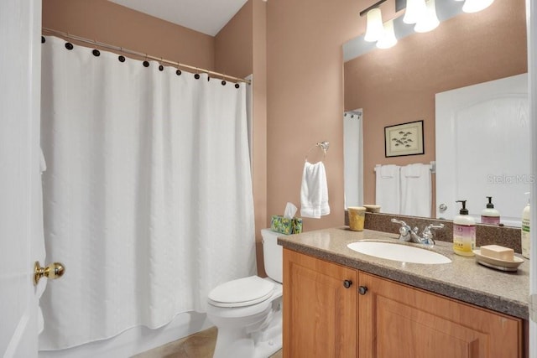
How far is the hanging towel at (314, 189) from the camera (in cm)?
165.9
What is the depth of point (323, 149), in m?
1.73
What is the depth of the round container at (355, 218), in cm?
141.4
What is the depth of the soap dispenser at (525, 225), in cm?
86.5
